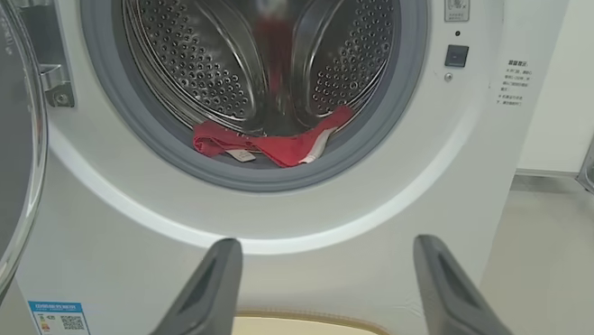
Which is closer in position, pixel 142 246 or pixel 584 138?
pixel 142 246

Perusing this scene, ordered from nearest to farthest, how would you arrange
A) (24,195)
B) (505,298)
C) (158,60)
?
(24,195), (158,60), (505,298)

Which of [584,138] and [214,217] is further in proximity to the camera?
[584,138]

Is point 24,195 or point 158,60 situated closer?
point 24,195

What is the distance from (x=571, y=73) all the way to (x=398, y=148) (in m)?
0.805

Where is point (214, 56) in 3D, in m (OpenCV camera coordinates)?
(-0.085, -0.115, 0.475)

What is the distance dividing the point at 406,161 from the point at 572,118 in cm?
83.9

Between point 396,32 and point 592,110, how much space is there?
2.977ft

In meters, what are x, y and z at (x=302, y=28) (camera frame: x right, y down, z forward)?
(0.007, -0.142, 0.464)

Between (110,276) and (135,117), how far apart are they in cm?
19.3

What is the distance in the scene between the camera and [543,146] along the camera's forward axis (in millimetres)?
1111

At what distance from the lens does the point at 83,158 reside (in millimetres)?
454

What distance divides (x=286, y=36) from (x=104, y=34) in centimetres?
17.4

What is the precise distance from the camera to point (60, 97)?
430mm

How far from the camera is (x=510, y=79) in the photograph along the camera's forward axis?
1.371ft

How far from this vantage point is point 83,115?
1.436 ft

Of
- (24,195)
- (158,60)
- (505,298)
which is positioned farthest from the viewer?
(505,298)

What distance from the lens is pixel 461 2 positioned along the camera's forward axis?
1.298ft

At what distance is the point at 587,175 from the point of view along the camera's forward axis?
110.7cm

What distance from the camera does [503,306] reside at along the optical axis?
2.565 feet

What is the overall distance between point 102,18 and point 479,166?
395 mm

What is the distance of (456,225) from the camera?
495mm

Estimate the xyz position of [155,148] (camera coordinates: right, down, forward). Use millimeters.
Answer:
(-143, -18, 457)
